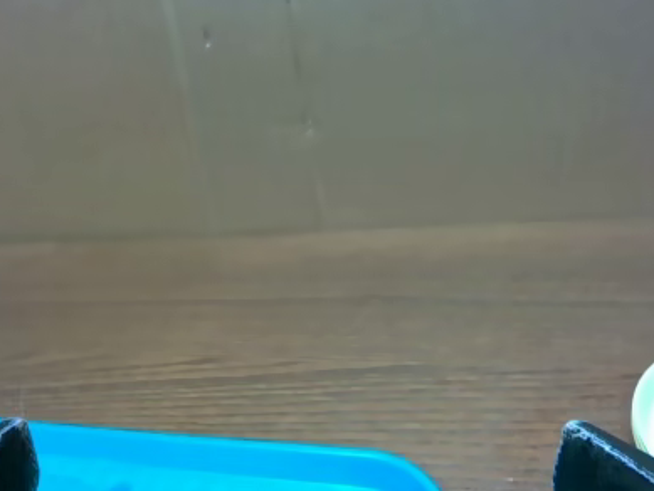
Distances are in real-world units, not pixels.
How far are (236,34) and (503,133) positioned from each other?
0.304 meters

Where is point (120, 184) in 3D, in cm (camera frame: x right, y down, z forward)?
(-27.1, -8.0, 69.8)

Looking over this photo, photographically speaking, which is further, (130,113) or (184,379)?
(130,113)

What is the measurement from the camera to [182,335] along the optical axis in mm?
484

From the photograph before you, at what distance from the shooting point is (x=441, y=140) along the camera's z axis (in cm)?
59.3

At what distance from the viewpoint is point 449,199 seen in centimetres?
61.7

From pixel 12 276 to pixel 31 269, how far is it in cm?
2.3

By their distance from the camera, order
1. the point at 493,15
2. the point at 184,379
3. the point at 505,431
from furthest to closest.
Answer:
the point at 493,15 > the point at 184,379 > the point at 505,431

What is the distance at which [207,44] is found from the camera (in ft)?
1.972

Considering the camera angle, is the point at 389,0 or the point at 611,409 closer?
the point at 611,409

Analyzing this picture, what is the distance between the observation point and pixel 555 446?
1.063 feet

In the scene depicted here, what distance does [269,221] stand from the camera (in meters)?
0.674

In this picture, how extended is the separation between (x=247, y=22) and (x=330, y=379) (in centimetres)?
39.3

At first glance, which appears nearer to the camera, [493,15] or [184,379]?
[184,379]

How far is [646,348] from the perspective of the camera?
39.2 centimetres

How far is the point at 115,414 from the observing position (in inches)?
15.58

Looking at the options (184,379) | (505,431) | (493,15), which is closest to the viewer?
(505,431)

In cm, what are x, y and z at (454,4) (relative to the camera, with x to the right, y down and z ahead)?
(12.3, -23.4, 53.8)

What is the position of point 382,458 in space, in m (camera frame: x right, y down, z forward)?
(0.031, 0.120, 0.308)

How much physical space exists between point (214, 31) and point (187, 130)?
119 millimetres

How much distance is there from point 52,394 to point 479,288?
0.373 m

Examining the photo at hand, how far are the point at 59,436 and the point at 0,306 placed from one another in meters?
0.290

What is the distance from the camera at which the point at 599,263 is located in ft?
1.666
